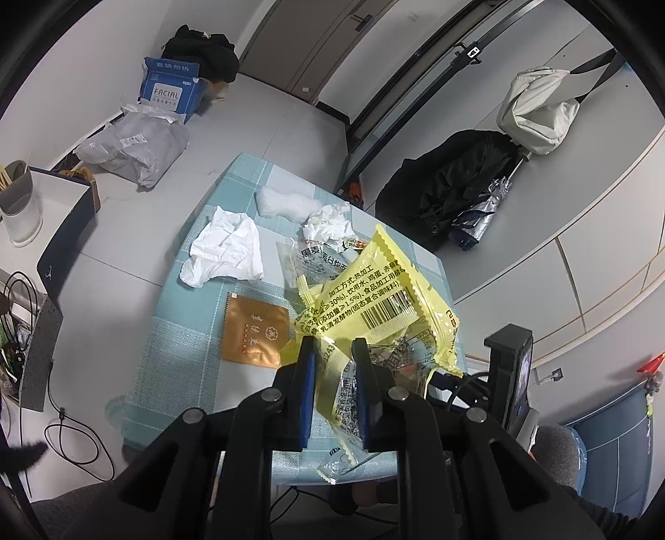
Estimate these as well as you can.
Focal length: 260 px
The distance from the camera to the surface at (411,297) is 12.1 centimetres.
The distance from the camera to the surface at (177,315) is 18.1 centimetres.
The distance from the camera to the surface at (487,89) is 61.7 centimetres.
The distance from the camera to the surface at (121,349) is 43.1 centimetres.
The distance from the camera to the surface at (494,236) is 54.1 centimetres.
The distance from the camera to the surface at (223,374) is 18.3 centimetres.
The camera's distance to the surface at (430,183) comes out to 56.8 centimetres.
The distance of the surface at (487,89) from the surface at (430,183) is about 59.0 centimetres.
